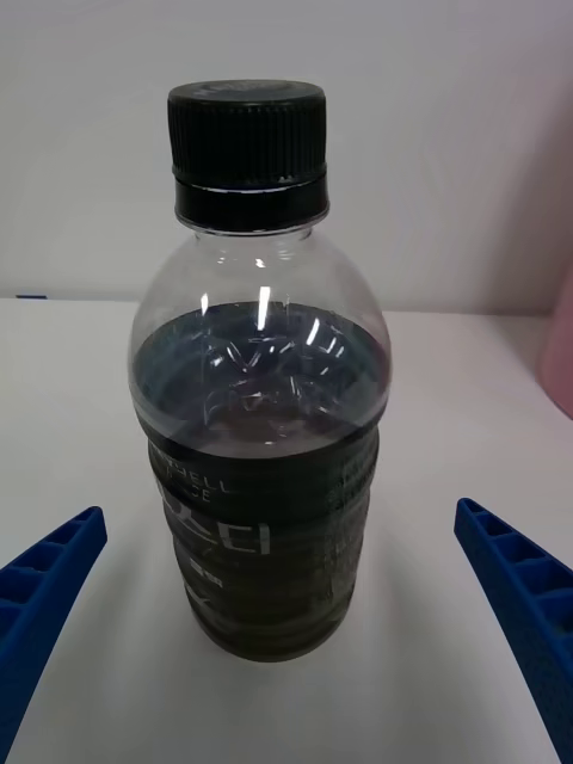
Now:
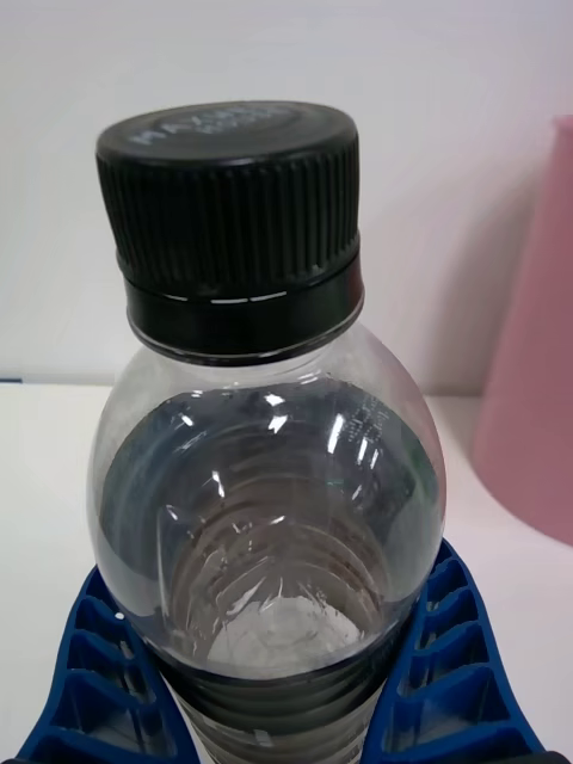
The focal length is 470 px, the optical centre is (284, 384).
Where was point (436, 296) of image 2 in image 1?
[511, 191]
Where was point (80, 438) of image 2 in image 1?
[111, 351]
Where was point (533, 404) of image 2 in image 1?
out of view
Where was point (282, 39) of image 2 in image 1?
out of view
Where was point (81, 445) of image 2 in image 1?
[113, 358]
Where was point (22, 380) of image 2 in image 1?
[46, 296]
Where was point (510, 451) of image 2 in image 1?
out of view
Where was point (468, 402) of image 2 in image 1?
[536, 320]
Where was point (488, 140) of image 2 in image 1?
out of view
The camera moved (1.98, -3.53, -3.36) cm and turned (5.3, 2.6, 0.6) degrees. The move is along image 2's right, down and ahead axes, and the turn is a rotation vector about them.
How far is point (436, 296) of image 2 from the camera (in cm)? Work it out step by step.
In image 1: (511, 191)
Lens distortion: small
Without the rotation = (511, 191) rotated by (-5.3, -2.6, -0.6) degrees = (477, 241)
Shift in y = 241 - 296 = -55 px
Pixels from centre = 241 - 384 = -143 px
Depth = (focal length × move down - pixels from centre × move ahead) / shift = (470 × (-3.53) - (-143) × (-3.36)) / (-55) = (-1659.1 - 480.48) / (-55) = -2139.58 / (-55) = 38.9 cm
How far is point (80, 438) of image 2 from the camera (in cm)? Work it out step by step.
In image 1: (111, 351)
Lens distortion: small
Without the rotation = (111, 351) rotated by (-5.3, -2.6, -0.6) degrees = (87, 396)
Shift in y = 396 - 438 = -42 px
Pixels from centre = 396 - 384 = 12 px
Depth = (focal length × move down - pixels from centre × move ahead) / shift = (470 × (-3.53) - 12 × (-3.36)) / (-42) = (-1659.1 - (-40.32)) / (-42) = -1618.78 / (-42) = 38.5 cm
